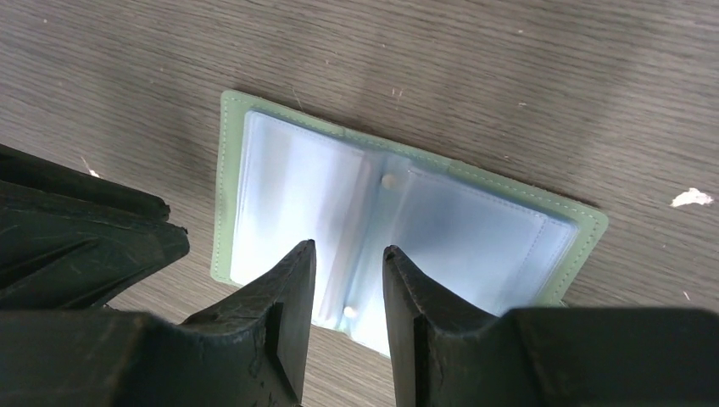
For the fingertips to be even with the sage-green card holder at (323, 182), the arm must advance 2.8 centimetres.
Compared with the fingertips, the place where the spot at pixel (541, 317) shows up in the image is lower.
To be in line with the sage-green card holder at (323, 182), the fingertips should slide 1.1 centimetres left.
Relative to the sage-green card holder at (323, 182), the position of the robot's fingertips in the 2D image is lower.
